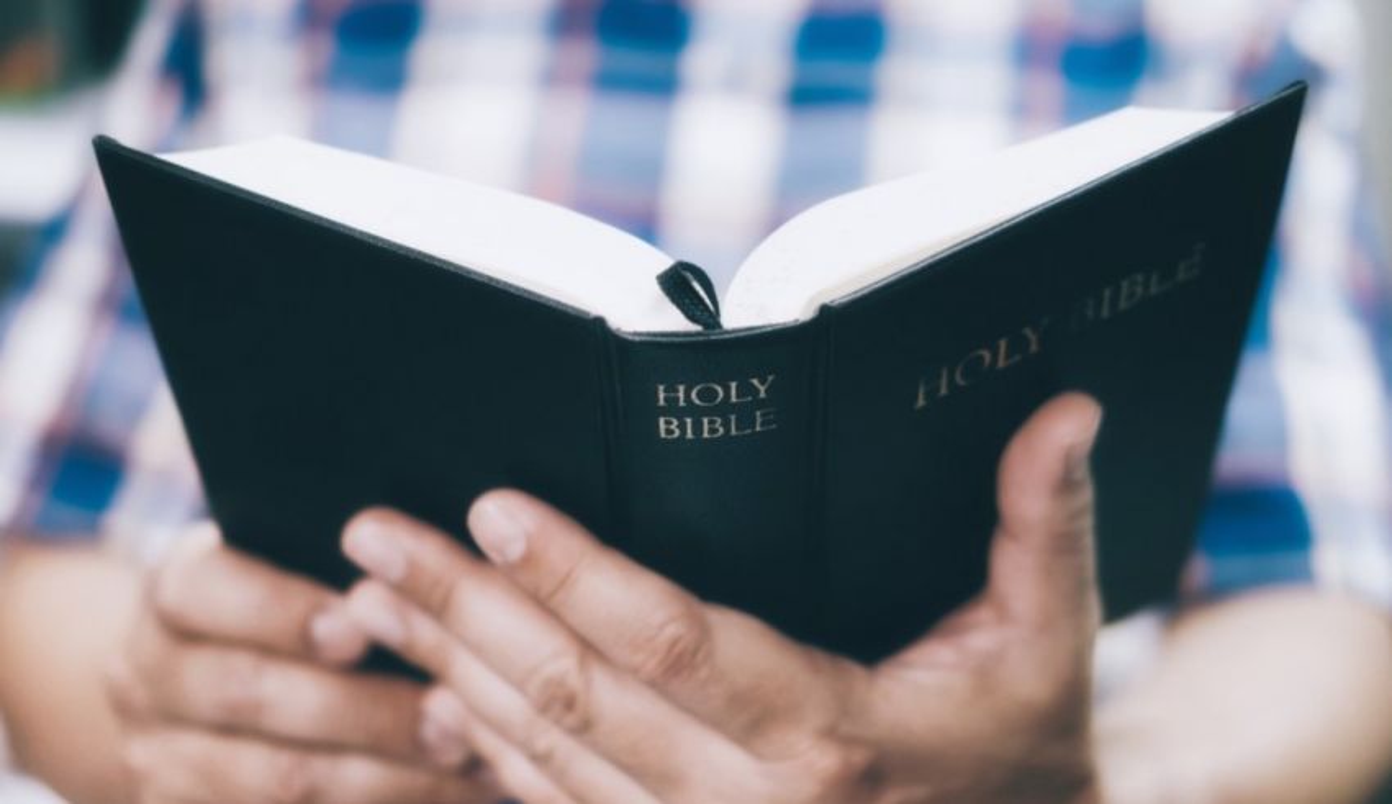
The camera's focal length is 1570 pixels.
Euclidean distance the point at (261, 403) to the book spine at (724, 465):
12.2 cm
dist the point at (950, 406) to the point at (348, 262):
13.4 cm
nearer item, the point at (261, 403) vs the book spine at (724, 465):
the book spine at (724, 465)
